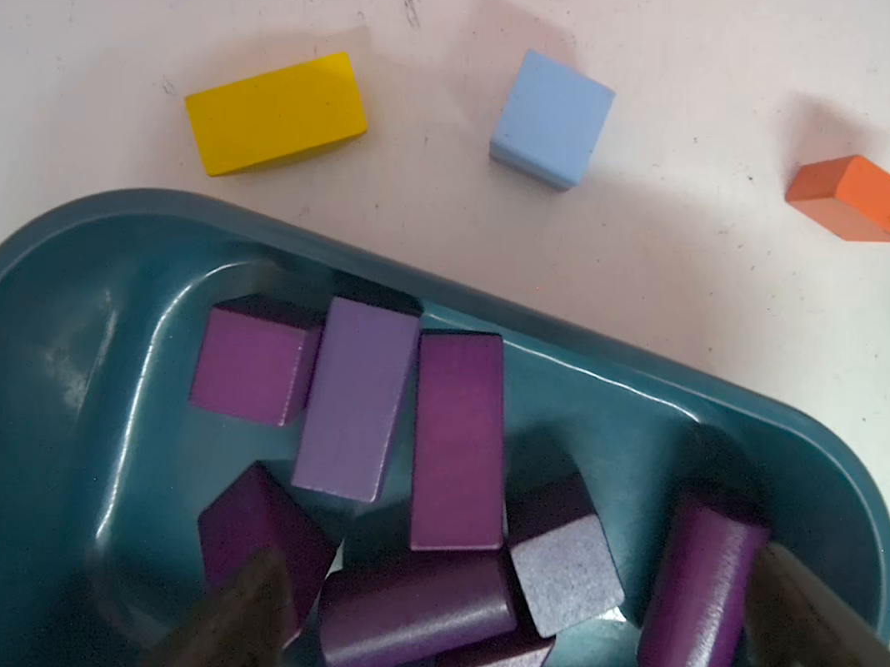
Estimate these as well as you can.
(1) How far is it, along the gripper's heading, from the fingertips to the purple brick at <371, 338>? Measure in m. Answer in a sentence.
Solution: Moving straight along its axis, the tool tip reaches the level of the purple brick at <371, 338> after 0.089 m.
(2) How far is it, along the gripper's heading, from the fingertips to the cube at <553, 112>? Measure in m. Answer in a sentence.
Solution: Moving straight along its axis, the tool tip reaches the level of the cube at <553, 112> after 0.108 m.
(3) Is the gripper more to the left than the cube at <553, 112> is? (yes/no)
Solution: Yes.
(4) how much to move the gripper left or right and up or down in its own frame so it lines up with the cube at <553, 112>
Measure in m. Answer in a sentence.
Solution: The sideways and vertical offset from the gripper's axis to the cube at <553, 112> is 0.012 m right and 0.050 m up.
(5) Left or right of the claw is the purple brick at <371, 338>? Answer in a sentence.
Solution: To reach the purple brick at <371, 338>, the hand has to go left.
